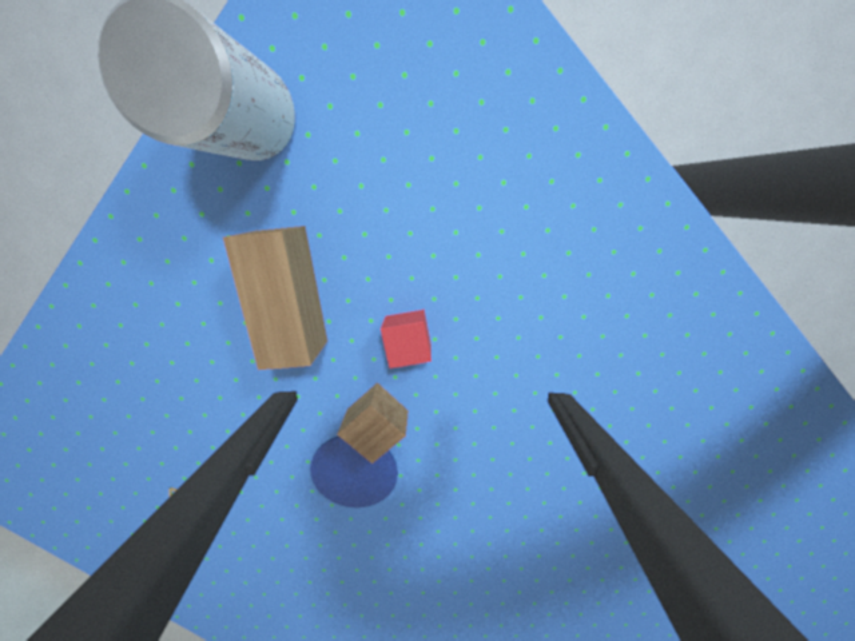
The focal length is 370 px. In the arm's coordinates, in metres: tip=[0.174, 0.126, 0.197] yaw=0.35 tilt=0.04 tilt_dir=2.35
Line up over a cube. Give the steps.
Cube: pixel (406, 338)
Going straight down, the gripper lands at: (427, 280)
Gap right in the picture ≈ -0.017 m
Gap up in the picture ≈ -0.045 m
Picture right, in the arm's axes = (cos(yaw), sin(yaw)) = (cos(0.35), sin(0.35)) = (0.939, 0.343)
Picture up, in the arm's axes = (-sin(yaw), cos(yaw)) = (-0.343, 0.939)
Move = gap right × picture right + gap up × picture up = -0.017 × (0.939, 0.343) + (-0.045) × (-0.343, 0.939) = (-0.001, -0.048) m
New position = tip + move = (0.174, 0.126) + (-0.001, -0.048) = (0.173, 0.078) m
Length of the move = √((-0.001)² + (-0.048)²) = 0.048 m
Already lined up (within 0.02 m)? 0.048 ≥ 0.02, so no
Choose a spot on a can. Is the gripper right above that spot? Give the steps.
Can: pixel (191, 82)
Going straight down, the gripper lands at: (427, 280)
Gap right in the picture ≈ -0.131 m
Gap up in the picture ≈ 0.134 m
Picture right, in the arm's axes = (cos(yaw), sin(yaw)) = (cos(0.35), sin(0.35)) = (0.939, 0.343)
Picture up, in the arm's axes = (-sin(yaw), cos(yaw)) = (-0.343, 0.939)
Move = gap right × picture right + gap up × picture up = -0.131 × (0.939, 0.343) + 0.134 × (-0.343, 0.939) = (-0.169, 0.081) m
New position = tip + move = (0.174, 0.126) + (-0.169, 0.081) = (0.005, 0.207) m
Length of the move = √((-0.169)² + 0.081²) = 0.187 m
Lined up (within 0.02 m)? 0.187 ≥ 0.02, so no
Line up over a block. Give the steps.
Block: pixel (278, 295)
Going straight down, the gripper lands at: (427, 280)
Gap right in the picture ≈ -0.119 m
Gap up in the picture ≈ -0.002 m
Picture right, in the arm's axes = (cos(yaw), sin(yaw)) = (cos(0.35), sin(0.35)) = (0.939, 0.343)
Picture up, in the arm's axes = (-sin(yaw), cos(yaw)) = (-0.343, 0.939)
Move = gap right × picture right + gap up × picture up = -0.119 × (0.939, 0.343) + (-0.002) × (-0.343, 0.939) = (-0.111, -0.043) m
New position = tip + move = (0.174, 0.126) + (-0.111, -0.043) = (0.063, 0.083) m
Length of the move = √((-0.111)² + (-0.043)²) = 0.119 m
Already lined up (within 0.02 m)? 0.119 ≥ 0.02, so no
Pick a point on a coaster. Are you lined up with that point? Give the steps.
Coaster: pixel (352, 474)
Going straight down, the gripper lands at: (427, 280)
Gap right in the picture ≈ -0.083 m
Gap up in the picture ≈ -0.223 m
Picture right, in the arm's axes = (cos(yaw), sin(yaw)) = (cos(0.35), sin(0.35)) = (0.939, 0.343)
Picture up, in the arm's axes = (-sin(yaw), cos(yaw)) = (-0.343, 0.939)
Move = gap right × picture right + gap up × picture up = -0.083 × (0.939, 0.343) + (-0.223) × (-0.343, 0.939) = (-0.001, -0.238) m
New position = tip + move = (0.174, 0.126) + (-0.001, -0.238) = (0.173, -0.112) m
Length of the move = √((-0.001)² + (-0.238)²) = 0.238 m
Lined up (within 0.02 m)? 0.238 ≥ 0.02, so no
